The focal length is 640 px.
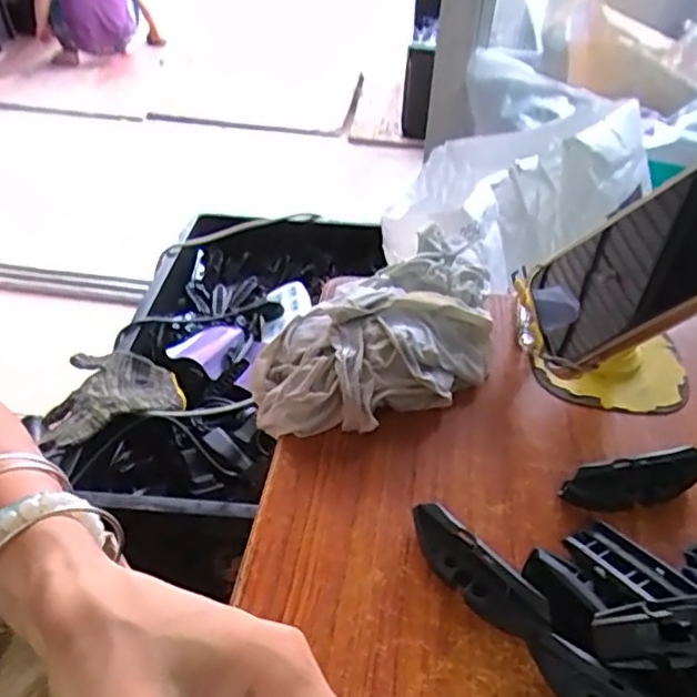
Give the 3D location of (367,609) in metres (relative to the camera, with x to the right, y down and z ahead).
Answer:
(0.008, 0.109, 0.265)

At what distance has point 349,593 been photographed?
0.270 m

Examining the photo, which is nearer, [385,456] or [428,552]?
[428,552]

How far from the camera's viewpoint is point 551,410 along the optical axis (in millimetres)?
360

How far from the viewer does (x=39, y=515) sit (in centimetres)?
24.8

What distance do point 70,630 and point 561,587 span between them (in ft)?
0.592

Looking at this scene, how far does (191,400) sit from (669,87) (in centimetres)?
94.2

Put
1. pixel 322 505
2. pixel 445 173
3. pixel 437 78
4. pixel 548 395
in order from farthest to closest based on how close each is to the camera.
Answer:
pixel 437 78 > pixel 445 173 > pixel 548 395 > pixel 322 505

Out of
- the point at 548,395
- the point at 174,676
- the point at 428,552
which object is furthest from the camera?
the point at 548,395

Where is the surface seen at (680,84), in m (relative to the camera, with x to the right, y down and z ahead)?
(0.556, -0.441, 1.067)

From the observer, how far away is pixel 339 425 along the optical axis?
1.107 feet

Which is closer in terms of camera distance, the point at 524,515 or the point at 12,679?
the point at 524,515

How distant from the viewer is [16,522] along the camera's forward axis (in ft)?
0.809

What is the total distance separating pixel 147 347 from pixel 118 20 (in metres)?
2.121

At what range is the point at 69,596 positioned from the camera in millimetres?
200

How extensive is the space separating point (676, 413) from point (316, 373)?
202mm

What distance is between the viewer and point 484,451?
335 millimetres

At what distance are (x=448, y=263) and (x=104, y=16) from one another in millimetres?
2552

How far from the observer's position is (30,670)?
1.316ft

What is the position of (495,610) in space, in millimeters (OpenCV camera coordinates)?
(59, 104, 254)

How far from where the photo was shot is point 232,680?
0.588ft

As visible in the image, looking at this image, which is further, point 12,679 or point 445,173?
point 445,173

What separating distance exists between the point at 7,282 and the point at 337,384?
1294mm
